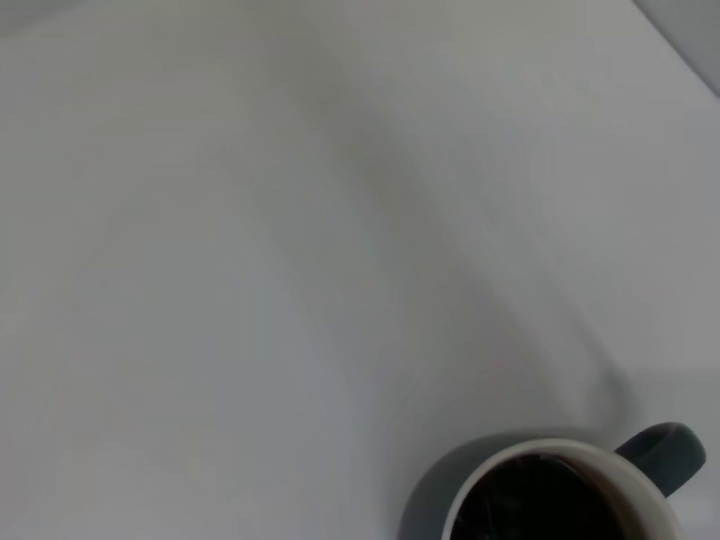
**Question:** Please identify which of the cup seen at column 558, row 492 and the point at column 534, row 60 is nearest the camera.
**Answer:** The cup seen at column 558, row 492

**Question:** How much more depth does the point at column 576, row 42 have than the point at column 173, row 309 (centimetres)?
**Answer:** ~6.0 cm

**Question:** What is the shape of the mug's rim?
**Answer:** Round

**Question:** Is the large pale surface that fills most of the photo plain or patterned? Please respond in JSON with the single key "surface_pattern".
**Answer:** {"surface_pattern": "plain"}

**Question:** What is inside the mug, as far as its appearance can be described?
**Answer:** A dark, nearly black liquid

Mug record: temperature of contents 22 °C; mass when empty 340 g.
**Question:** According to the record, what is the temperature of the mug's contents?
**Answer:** 22 °C

